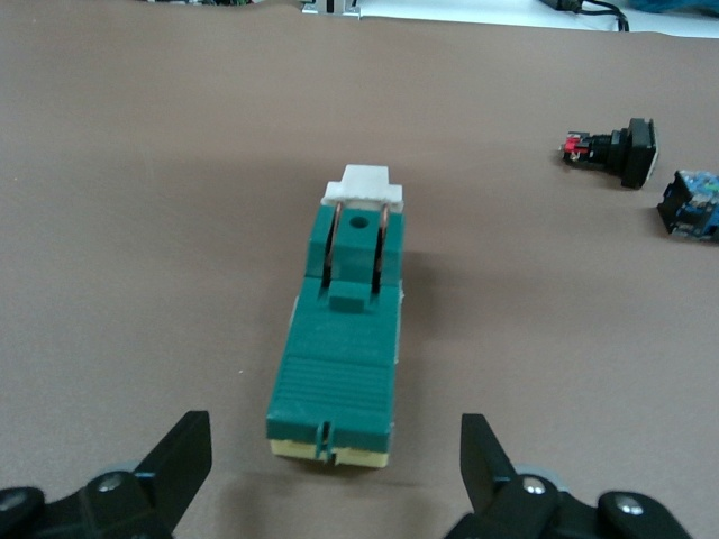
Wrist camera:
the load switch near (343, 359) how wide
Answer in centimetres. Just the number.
4.5
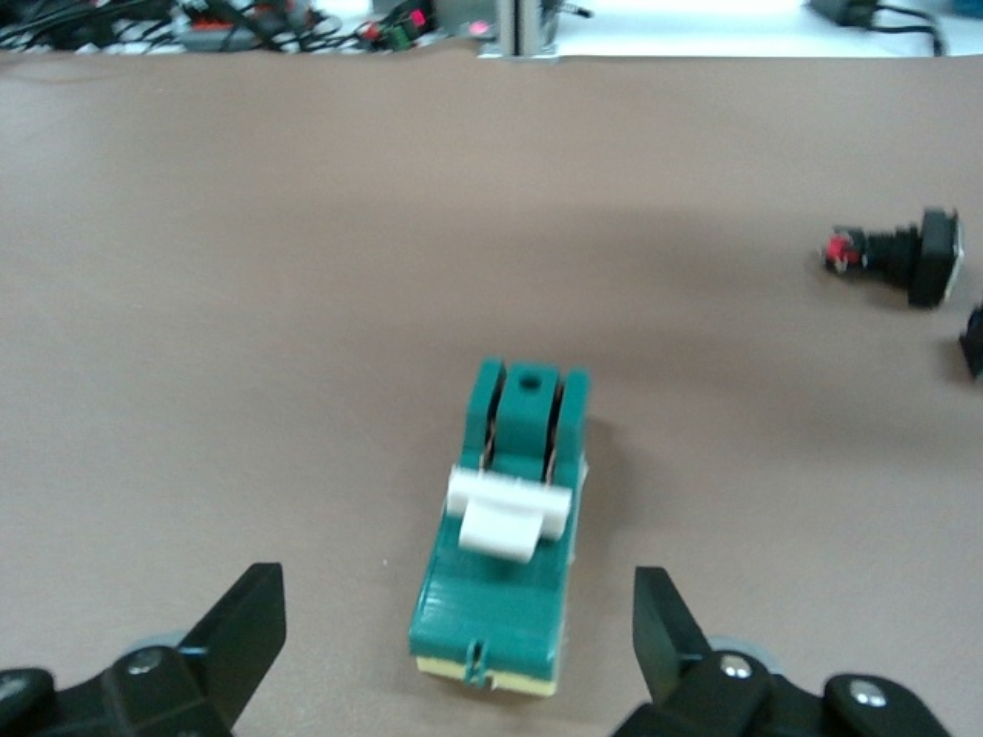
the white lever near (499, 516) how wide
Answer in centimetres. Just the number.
2.4
